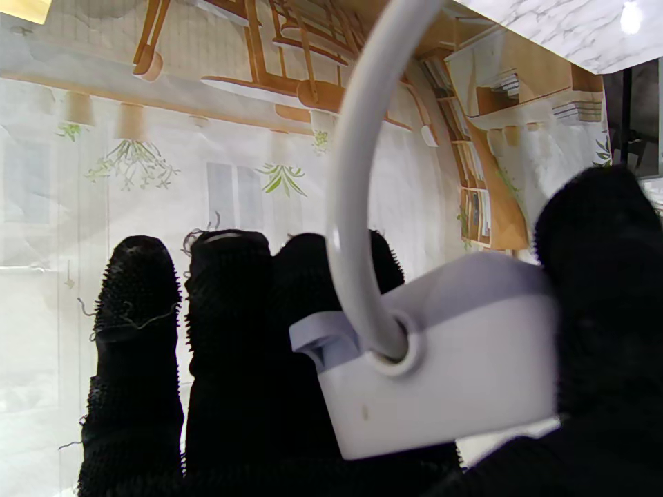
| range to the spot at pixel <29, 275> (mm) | 397 |
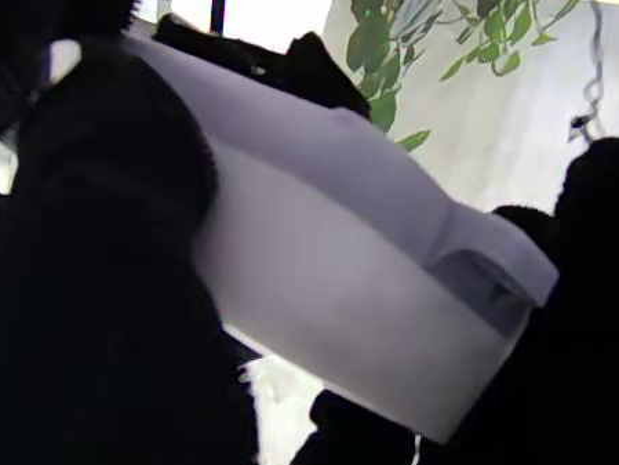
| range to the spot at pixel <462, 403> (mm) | 98 |
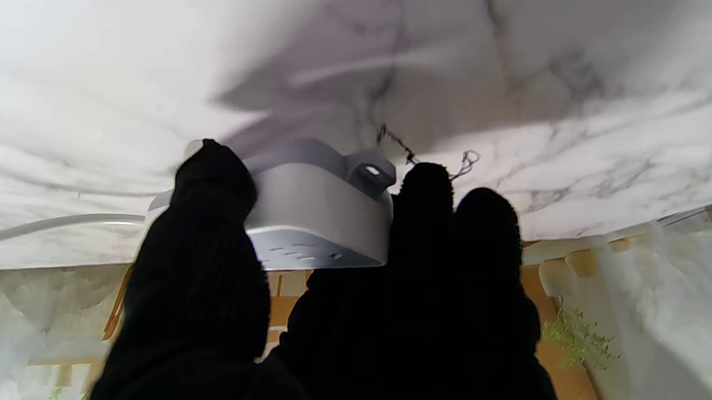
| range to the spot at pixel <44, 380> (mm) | 563 |
